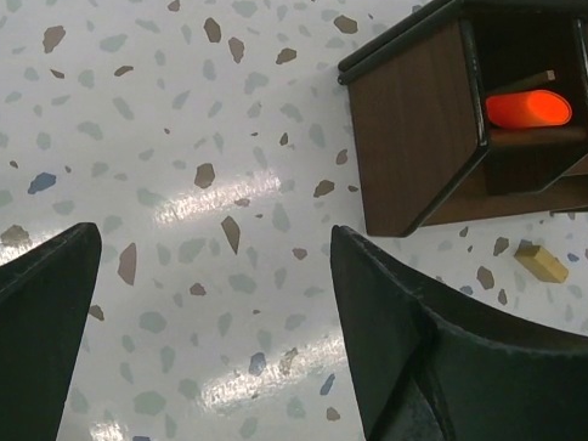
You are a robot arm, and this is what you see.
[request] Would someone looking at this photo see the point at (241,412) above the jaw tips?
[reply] No.
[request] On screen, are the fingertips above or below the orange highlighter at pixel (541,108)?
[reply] Below.
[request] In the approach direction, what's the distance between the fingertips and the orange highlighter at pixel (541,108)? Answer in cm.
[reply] 8.9 cm.
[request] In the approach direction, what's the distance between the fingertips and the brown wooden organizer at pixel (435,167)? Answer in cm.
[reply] 9.7 cm.
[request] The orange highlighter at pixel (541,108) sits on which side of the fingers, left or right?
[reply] Right.
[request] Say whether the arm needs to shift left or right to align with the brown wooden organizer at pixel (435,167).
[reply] Right.
